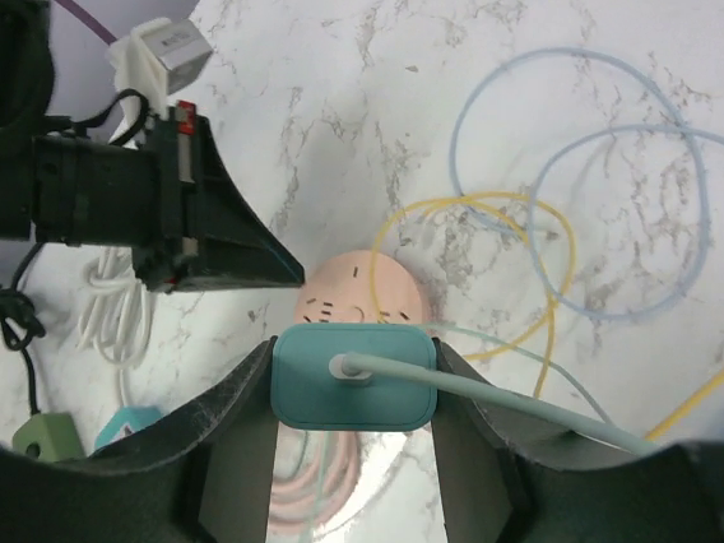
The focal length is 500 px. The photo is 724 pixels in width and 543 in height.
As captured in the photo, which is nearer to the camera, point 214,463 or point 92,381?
point 214,463

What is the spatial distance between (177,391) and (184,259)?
0.209 m

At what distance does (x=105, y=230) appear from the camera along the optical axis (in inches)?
10.34

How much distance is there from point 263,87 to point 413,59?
15.2cm

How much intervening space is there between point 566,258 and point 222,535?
0.310 meters

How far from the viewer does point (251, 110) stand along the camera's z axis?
1.593 ft

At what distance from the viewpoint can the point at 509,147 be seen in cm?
37.6

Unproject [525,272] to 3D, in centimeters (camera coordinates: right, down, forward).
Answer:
(11.4, 0.0, 34.8)

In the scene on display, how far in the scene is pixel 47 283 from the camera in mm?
538

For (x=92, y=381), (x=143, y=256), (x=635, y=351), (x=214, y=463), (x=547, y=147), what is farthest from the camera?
(x=92, y=381)

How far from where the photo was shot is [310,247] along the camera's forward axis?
0.420 metres

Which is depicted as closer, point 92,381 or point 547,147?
point 547,147

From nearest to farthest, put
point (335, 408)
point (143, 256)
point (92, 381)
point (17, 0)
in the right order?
point (335, 408)
point (17, 0)
point (143, 256)
point (92, 381)

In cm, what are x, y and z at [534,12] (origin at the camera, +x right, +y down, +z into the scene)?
(13.7, -20.5, 39.6)

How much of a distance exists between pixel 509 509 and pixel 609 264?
0.301 meters

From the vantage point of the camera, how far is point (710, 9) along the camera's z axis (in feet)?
1.132

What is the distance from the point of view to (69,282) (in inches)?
20.66

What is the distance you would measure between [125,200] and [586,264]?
11.26 inches

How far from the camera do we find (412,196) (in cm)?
39.6

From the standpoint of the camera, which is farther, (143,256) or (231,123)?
(231,123)

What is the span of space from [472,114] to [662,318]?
202 mm

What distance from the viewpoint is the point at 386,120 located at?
42.3 cm

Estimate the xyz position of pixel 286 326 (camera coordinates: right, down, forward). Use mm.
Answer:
(-62, 46, 410)
